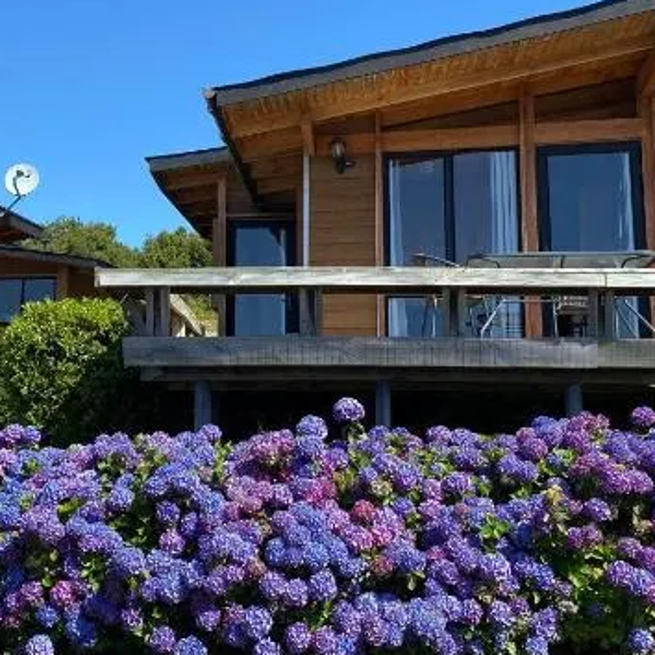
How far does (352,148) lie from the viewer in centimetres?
964

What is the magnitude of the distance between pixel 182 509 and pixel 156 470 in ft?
0.96

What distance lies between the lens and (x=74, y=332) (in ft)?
32.3

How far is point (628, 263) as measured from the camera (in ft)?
26.1

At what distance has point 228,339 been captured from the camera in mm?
6706

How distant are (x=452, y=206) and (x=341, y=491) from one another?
17.0 feet

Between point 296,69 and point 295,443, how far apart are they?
4443 mm

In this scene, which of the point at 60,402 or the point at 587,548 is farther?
the point at 60,402

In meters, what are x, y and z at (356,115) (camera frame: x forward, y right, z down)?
(9.56, 0.28, -2.05)

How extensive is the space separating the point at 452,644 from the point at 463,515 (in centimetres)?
61

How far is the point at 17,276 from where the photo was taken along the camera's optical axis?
1763 cm

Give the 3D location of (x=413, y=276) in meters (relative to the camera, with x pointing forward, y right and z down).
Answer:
(6.75, 0.58, -0.35)

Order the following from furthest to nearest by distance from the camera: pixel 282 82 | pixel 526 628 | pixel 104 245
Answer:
pixel 104 245, pixel 282 82, pixel 526 628

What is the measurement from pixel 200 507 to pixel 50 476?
92 centimetres

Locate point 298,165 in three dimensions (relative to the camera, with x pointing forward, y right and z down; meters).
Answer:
(10.71, -0.31, -1.76)

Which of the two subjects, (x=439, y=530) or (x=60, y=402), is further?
(x=60, y=402)

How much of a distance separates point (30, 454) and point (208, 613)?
152 centimetres

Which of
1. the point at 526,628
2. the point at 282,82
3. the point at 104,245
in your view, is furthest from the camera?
the point at 104,245

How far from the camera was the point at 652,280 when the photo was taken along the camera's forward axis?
21.9 ft

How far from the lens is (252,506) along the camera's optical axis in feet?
15.7

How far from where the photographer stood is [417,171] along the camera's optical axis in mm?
9735

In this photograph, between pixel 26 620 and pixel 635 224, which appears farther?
pixel 635 224

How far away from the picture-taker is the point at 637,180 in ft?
31.2
